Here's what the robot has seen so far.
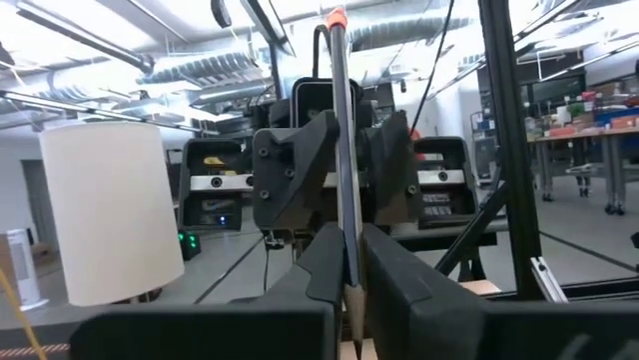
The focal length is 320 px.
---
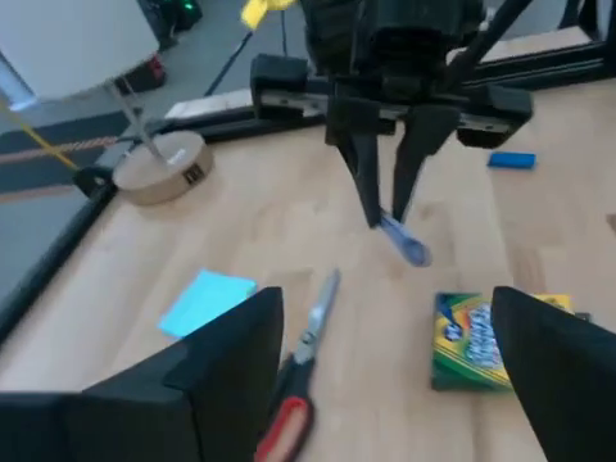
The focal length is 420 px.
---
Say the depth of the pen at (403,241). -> approximately 24 centimetres
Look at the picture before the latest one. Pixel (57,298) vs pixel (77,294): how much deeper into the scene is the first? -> approximately 352 centimetres
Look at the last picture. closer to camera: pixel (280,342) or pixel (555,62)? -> pixel (280,342)
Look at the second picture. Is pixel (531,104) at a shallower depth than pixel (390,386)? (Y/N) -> Y
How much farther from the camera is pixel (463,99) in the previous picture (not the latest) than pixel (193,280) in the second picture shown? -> 435 centimetres
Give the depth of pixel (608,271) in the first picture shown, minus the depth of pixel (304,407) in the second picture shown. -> 213 centimetres
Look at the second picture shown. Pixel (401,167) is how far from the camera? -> approximately 26 centimetres
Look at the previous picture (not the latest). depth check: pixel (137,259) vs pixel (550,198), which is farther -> pixel (550,198)
